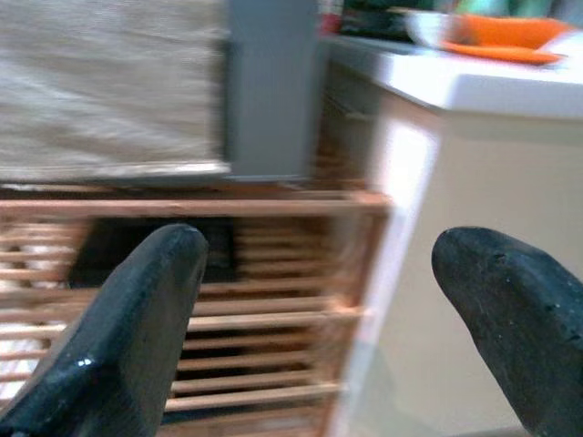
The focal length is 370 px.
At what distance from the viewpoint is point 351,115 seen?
47.7 cm

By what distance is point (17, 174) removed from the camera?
0.36 meters

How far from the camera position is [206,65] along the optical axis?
346mm

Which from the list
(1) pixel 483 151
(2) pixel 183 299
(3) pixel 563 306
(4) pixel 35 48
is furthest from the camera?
(1) pixel 483 151

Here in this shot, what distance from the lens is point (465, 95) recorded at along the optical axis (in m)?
0.36

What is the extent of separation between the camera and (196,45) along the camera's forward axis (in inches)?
13.26

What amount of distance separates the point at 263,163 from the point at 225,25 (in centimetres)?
14.2

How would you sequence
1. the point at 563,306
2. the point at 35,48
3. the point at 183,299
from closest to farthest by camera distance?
the point at 563,306 → the point at 183,299 → the point at 35,48

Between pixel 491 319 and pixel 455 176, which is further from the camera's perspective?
pixel 455 176

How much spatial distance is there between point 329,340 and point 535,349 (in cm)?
56.8

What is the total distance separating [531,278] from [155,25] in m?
0.35

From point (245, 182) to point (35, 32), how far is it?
0.746 ft

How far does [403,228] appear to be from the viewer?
0.45m

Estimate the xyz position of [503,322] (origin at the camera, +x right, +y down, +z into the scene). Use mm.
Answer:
(43, 22, 75)

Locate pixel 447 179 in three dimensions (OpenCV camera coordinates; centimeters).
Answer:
(17.7, -3.9, 41.9)

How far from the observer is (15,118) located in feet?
1.11

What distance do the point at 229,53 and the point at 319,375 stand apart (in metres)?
0.56

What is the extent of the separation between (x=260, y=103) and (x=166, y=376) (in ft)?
1.09

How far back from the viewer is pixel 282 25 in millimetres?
346

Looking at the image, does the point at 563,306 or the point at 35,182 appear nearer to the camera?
the point at 563,306

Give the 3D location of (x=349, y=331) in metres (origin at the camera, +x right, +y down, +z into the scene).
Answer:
(0.089, 0.182, 0.571)

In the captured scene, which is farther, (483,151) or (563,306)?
(483,151)

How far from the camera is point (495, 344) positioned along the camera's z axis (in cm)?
7.9
